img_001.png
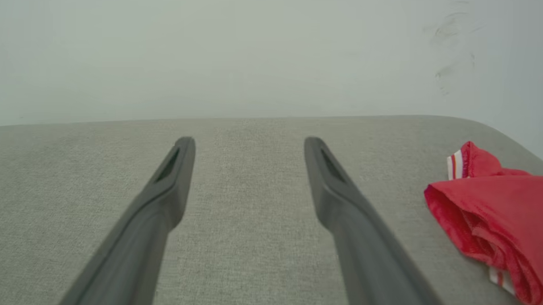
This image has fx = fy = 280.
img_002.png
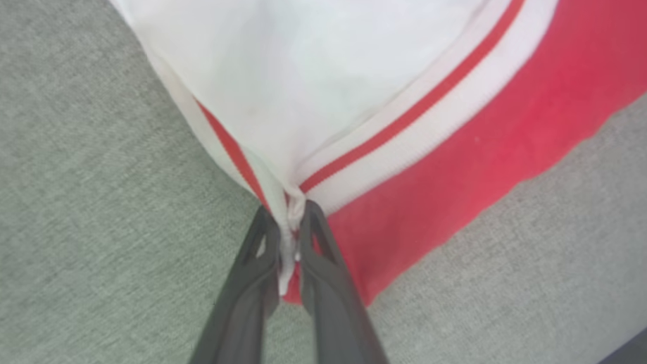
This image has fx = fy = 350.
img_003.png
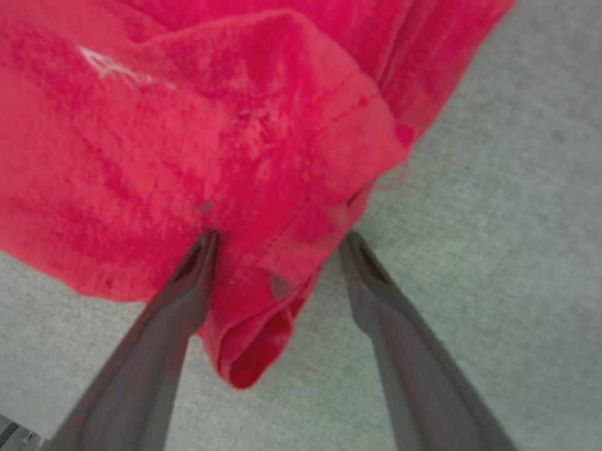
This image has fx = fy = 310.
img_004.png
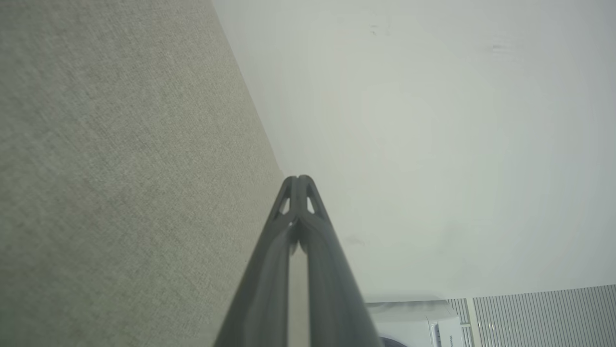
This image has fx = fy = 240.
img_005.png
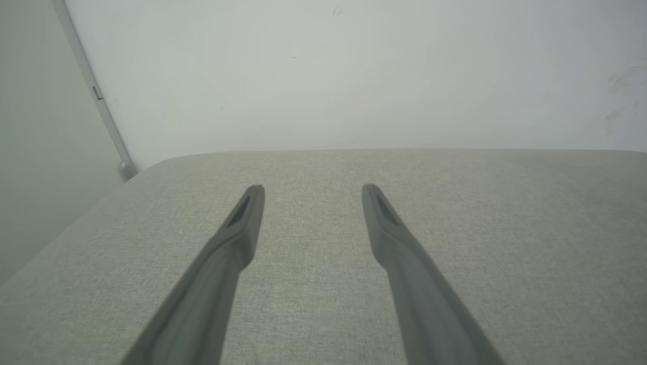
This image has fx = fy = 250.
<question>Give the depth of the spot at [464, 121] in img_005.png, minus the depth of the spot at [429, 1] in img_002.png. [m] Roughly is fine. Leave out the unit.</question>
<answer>0.55</answer>
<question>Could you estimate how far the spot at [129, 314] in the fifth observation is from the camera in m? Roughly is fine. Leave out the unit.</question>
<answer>0.21</answer>
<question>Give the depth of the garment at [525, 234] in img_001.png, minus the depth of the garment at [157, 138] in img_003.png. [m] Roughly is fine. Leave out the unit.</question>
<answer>0.13</answer>
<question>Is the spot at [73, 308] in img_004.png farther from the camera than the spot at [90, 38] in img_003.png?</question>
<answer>Yes</answer>
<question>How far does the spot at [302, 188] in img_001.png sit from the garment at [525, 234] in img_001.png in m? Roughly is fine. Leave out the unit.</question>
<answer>0.18</answer>
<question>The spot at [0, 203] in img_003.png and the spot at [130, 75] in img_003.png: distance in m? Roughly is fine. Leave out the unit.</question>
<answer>0.07</answer>
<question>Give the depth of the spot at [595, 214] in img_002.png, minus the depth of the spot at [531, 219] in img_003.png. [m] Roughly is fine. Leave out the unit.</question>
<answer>0.05</answer>
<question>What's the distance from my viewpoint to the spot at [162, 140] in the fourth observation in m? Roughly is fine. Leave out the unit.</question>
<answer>0.18</answer>
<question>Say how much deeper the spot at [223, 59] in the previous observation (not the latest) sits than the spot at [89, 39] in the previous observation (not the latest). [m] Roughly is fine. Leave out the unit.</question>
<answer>0.16</answer>
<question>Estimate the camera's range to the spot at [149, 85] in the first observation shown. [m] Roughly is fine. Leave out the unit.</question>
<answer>0.67</answer>
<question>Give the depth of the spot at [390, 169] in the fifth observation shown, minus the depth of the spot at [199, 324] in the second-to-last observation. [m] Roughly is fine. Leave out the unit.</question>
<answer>0.22</answer>
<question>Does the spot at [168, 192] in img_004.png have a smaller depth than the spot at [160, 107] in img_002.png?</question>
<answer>No</answer>
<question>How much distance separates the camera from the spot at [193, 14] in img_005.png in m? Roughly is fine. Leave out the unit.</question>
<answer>0.57</answer>
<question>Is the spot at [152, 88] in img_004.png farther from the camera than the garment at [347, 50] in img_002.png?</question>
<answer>Yes</answer>
